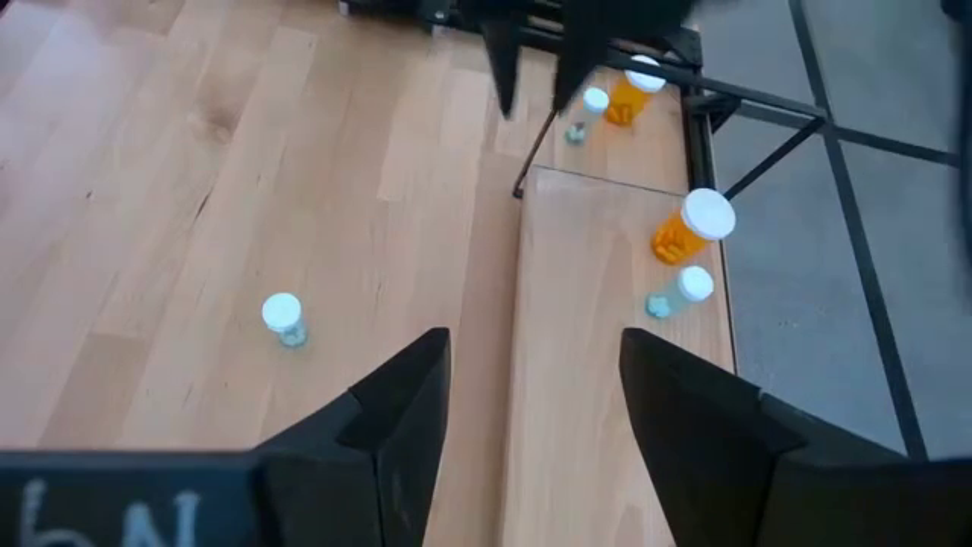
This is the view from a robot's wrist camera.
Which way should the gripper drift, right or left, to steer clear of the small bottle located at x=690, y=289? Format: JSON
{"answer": "left"}
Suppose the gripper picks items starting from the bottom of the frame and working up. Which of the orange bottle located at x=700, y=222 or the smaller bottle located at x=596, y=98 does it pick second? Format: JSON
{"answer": "the smaller bottle"}
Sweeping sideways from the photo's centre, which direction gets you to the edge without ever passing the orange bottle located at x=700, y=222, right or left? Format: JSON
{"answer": "left"}
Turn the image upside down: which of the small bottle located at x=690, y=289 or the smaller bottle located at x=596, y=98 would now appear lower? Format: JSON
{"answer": "the smaller bottle"}
